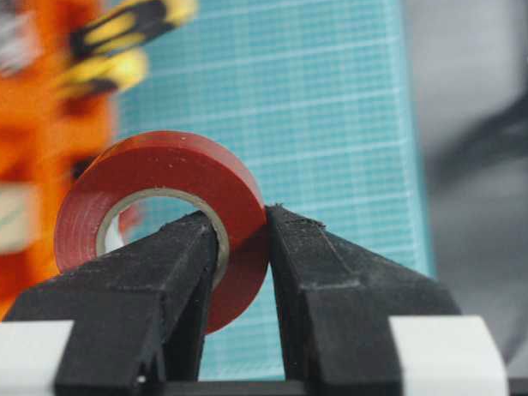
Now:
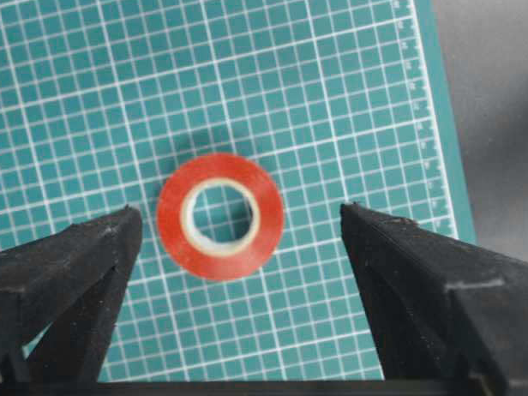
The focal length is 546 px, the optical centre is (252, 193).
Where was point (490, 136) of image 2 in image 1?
[443, 155]
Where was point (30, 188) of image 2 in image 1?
hidden
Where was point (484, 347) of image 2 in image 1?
on the gripper
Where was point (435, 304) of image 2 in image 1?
on the gripper
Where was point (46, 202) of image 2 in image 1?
hidden
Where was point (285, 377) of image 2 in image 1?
hidden
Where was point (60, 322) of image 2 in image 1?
on the gripper
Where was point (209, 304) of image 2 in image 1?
hidden
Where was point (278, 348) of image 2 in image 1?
hidden
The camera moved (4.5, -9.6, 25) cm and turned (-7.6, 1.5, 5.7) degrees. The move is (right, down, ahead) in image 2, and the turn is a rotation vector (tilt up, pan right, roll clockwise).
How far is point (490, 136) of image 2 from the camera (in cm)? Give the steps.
Same point in image 1: (443, 155)
Lens distortion: small
Corrected for the turn = (443, 155) rotated by (7.6, -1.5, -5.7) degrees = (422, 63)
Parallax in y = 63 - 136 = -73 px
Pixels from centre = 63 - 193 = -130 px
Depth = (focal length * move down - pixels from centre * move ahead) / parallax = (546 * (-9.6) - (-130) * 25) / (-73) = (-5241.6 - (-3250)) / (-73) = -1991.6 / (-73) = 27.3 cm
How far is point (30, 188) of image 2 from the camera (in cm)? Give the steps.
Same point in image 1: hidden, so can't triangulate
Depth by eye ≈ 27.9 cm
